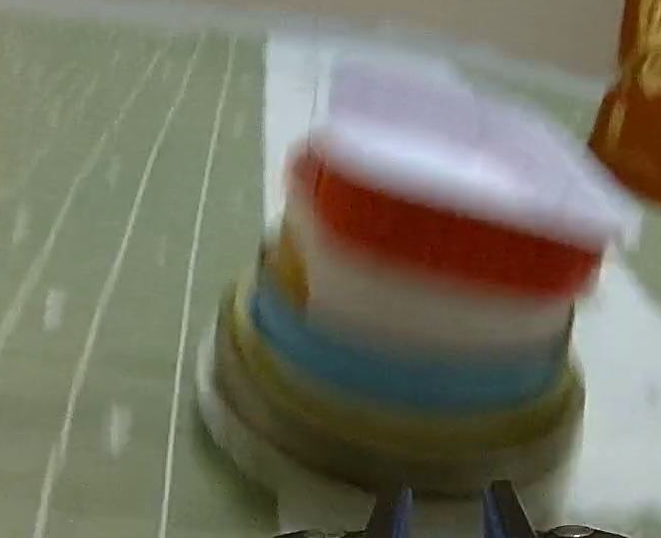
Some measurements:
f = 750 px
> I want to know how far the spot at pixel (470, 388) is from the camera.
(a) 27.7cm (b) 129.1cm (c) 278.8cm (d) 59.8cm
a
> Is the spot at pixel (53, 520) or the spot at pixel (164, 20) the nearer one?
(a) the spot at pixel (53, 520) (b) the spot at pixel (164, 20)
a
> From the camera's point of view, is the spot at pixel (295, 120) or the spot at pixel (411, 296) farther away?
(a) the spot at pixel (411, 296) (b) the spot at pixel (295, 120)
b
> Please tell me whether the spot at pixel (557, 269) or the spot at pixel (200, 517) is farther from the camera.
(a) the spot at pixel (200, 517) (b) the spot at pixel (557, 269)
a
